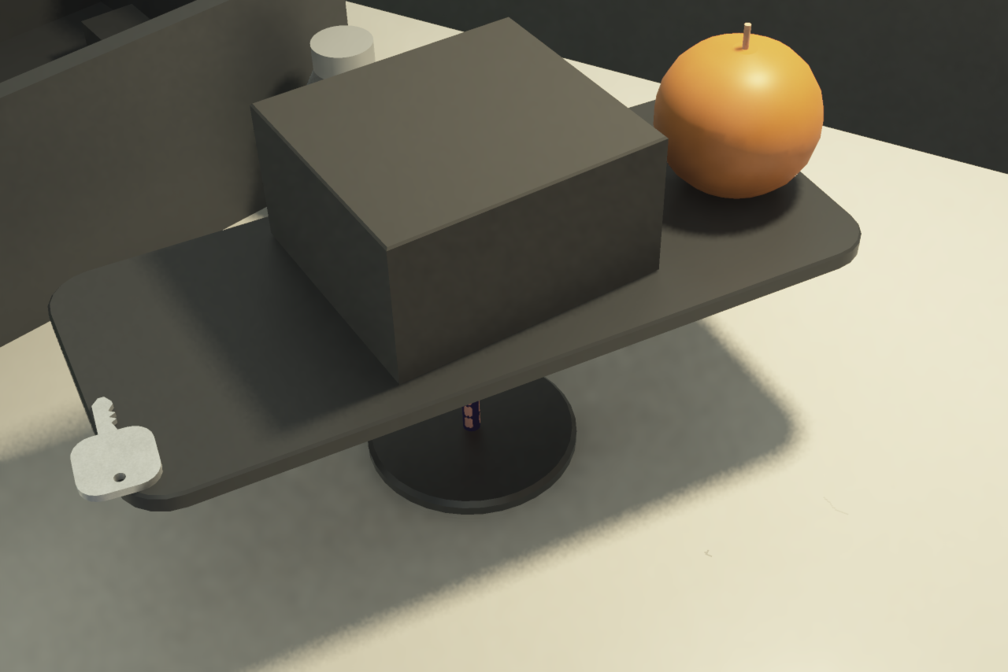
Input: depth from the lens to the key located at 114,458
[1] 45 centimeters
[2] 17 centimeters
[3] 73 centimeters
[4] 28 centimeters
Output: 1
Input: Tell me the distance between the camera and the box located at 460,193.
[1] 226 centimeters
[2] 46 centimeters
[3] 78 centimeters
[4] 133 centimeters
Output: 2
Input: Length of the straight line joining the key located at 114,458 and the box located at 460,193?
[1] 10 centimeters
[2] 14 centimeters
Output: 2
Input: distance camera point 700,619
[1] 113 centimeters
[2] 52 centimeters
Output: 2
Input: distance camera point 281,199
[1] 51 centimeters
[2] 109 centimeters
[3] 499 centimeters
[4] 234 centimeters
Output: 1
